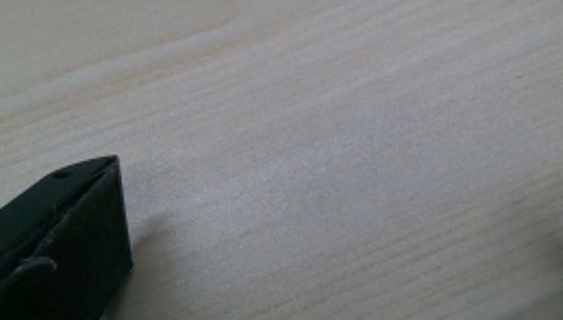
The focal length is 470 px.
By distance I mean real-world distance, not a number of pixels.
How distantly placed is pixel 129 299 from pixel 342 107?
0.208ft

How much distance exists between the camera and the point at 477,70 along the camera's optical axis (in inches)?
4.54

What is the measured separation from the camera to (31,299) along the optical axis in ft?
0.213

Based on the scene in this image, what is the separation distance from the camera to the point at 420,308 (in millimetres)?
93

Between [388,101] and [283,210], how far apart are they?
3.7cm

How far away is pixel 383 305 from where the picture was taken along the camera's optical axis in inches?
3.68

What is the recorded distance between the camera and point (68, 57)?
0.413 feet

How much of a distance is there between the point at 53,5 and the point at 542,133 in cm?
13.3

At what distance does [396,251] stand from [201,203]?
4.4 cm

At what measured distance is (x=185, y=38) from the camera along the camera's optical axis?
12.6cm

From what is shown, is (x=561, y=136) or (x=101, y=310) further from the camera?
(x=561, y=136)

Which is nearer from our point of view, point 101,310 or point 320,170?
point 101,310

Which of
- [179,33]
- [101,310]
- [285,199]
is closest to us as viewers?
[101,310]

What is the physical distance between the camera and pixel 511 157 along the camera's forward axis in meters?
0.105

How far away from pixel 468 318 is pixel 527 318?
0.45 inches

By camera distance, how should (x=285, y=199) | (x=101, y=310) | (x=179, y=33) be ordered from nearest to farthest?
(x=101, y=310), (x=285, y=199), (x=179, y=33)

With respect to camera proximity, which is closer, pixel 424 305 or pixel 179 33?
pixel 424 305

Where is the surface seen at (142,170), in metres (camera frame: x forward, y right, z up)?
(0.110, -0.032, -0.002)

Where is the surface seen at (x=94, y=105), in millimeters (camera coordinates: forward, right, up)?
(119, -46, 13)

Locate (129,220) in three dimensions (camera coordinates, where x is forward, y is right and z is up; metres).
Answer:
(0.105, -0.033, -0.013)

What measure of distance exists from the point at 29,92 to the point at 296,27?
7.0 cm

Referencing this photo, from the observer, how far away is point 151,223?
0.105 m

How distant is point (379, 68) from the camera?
118mm
